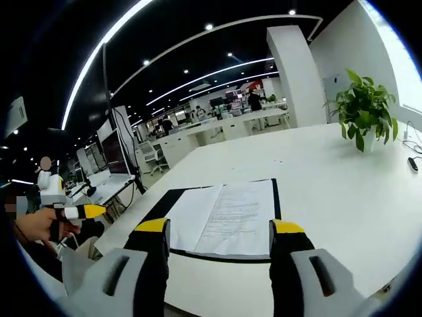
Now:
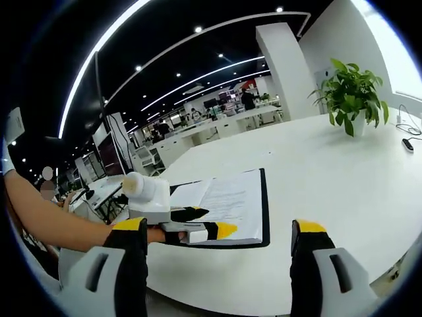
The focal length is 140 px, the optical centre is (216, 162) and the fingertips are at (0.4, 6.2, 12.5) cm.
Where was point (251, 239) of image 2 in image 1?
[265, 255]
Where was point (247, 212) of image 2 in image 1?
[261, 226]
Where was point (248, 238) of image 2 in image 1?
[264, 254]
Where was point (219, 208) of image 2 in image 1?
[233, 220]
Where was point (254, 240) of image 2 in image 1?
[267, 256]
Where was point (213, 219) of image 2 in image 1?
[226, 231]
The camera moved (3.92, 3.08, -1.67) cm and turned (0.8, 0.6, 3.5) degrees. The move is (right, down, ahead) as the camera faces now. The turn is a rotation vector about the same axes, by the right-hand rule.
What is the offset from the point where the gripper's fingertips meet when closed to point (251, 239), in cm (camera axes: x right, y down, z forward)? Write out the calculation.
In image 1: (265, 255)
Lens distortion: too large to triangulate
Depth ≈ 23.6 cm
Right of the camera ≈ 6.7 cm
Down from the camera ≈ 15.0 cm
Offset = (right, down, depth) − fingertips = (6.7, 15.0, 23.6) − (0.4, 6.2, 12.5) = (6.3, 8.8, 11.1) cm
Between the fingers? no
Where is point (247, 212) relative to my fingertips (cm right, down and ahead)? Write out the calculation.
In image 1: (261, 226)
Lens distortion: too large to triangulate
Depth ≈ 30.8 cm
Right of the camera ≈ 7.2 cm
Down from the camera ≈ 11.8 cm
Offset = (right, down, depth) − fingertips = (7.2, 11.8, 30.8) − (0.4, 6.2, 12.5) = (6.8, 5.6, 18.3) cm
Between the fingers? no
